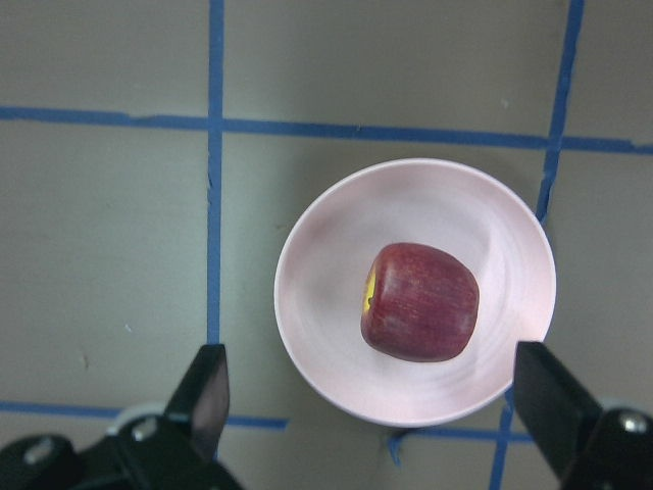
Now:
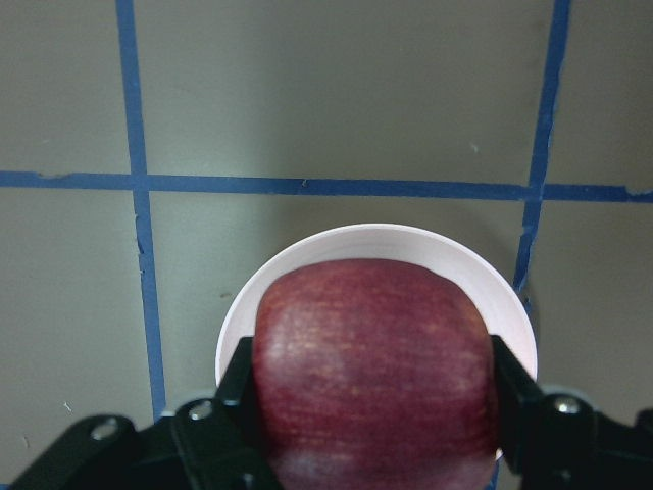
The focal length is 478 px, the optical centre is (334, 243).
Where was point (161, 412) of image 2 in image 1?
[215, 333]
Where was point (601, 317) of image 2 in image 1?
[608, 258]
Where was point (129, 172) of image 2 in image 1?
[206, 115]
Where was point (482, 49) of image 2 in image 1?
[513, 18]
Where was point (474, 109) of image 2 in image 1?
[505, 69]
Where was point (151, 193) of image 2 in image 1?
[224, 134]
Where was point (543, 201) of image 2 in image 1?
[561, 151]
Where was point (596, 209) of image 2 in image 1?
[605, 160]
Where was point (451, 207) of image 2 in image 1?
[482, 154]
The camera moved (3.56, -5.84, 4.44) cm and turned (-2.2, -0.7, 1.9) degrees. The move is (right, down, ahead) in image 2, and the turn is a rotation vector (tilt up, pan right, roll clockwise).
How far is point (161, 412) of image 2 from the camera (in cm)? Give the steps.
Same point in image 1: (215, 333)
Lens distortion: small
Corrected for the turn = (215, 333) rotated by (2.2, 0.7, -1.9) degrees = (225, 318)
Parallax in y = 318 - 412 = -94 px
Pixels from centre = 318 - 243 = 75 px
Depth = (focal length × move down - pixels from centre × move ahead) / parallax = (478 × (-5.84) - 75 × 4.44) / (-94) = (-2791.52 - 333) / (-94) = -3124.52 / (-94) = 33.2 cm
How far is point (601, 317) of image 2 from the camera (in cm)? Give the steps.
Same point in image 1: (608, 258)
Lens distortion: small
Corrected for the turn = (608, 258) rotated by (2.2, 0.7, -1.9) degrees = (616, 230)
Parallax in y = 230 - 317 = -87 px
Pixels from centre = 230 - 243 = -13 px
Depth = (focal length × move down - pixels from centre × move ahead) / parallax = (478 × (-5.84) - (-13) × 4.44) / (-87) = (-2791.52 - (-57.72)) / (-87) = -2733.8 / (-87) = 31.4 cm
